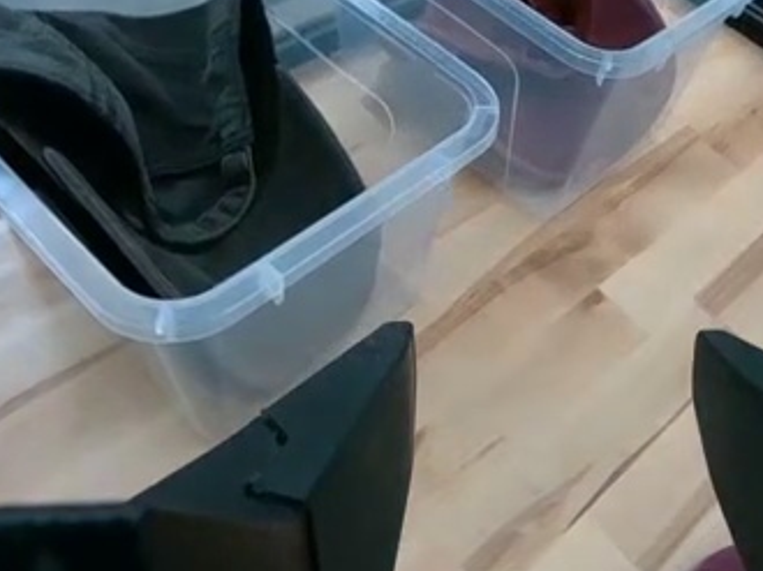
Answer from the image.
[request] What is the remaining forward travel for the fingers to reach the dark olive cap at pixel x=158, y=107?
[reply] 12.2 inches.
[request] teleop check: sideways distance from claw to the dark olive cap at pixel x=158, y=107?
[reply] 7.7 inches left, approximately.
